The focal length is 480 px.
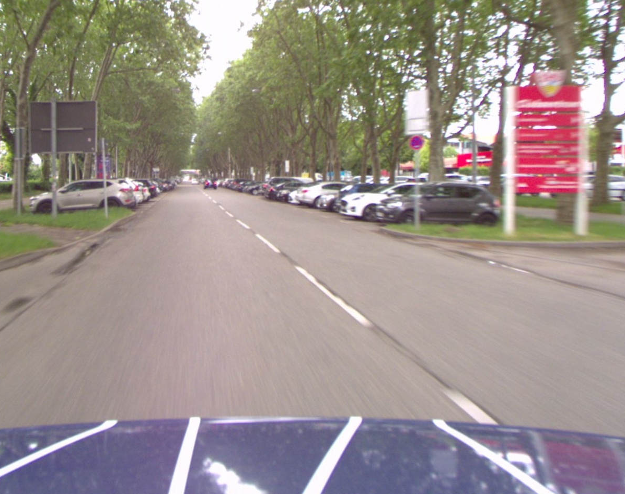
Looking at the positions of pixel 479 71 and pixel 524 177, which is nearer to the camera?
pixel 524 177

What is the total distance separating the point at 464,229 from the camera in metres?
14.9

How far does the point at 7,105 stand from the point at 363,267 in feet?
112

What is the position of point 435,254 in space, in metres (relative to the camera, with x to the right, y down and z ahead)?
(2.54, 0.10, 11.88)

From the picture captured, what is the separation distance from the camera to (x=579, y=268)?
10485 mm

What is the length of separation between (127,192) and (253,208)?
8065mm

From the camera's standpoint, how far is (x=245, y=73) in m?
44.0

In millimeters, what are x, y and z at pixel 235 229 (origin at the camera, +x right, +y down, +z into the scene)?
(-2535, -526, 14908)

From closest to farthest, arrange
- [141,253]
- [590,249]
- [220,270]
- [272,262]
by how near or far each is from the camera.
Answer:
[220,270]
[272,262]
[141,253]
[590,249]

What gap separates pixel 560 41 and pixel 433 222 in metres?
6.05

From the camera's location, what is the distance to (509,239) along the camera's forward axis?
13.0m

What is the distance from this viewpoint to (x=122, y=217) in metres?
15.7

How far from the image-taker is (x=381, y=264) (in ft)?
32.7

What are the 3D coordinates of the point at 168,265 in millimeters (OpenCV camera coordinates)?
(-2792, 380, 8785)

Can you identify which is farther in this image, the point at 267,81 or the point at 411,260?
the point at 267,81

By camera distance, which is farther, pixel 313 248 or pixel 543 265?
pixel 313 248

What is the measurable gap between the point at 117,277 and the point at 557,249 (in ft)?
31.8

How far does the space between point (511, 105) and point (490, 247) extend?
343cm

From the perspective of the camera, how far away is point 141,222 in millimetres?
16543

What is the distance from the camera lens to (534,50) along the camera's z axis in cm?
3502

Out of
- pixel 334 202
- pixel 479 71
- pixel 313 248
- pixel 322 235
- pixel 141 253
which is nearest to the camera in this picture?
pixel 141 253

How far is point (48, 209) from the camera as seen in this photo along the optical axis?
17901 millimetres

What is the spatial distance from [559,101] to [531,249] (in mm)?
3662
